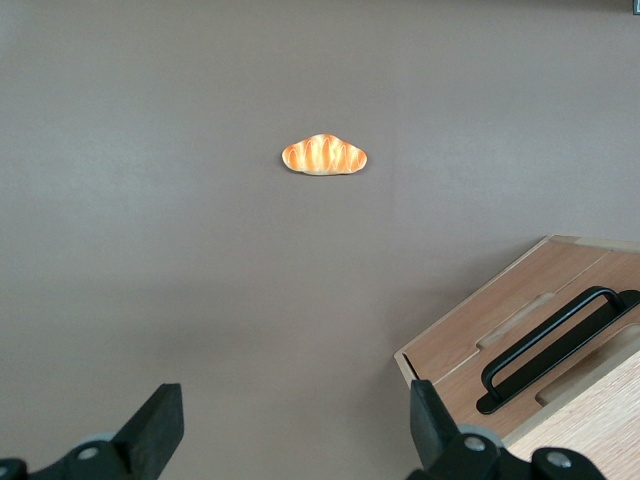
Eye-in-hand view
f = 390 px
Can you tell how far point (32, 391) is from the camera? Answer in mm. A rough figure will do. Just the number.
670

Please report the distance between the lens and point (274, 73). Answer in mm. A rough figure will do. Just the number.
632

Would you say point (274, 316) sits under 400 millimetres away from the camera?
no

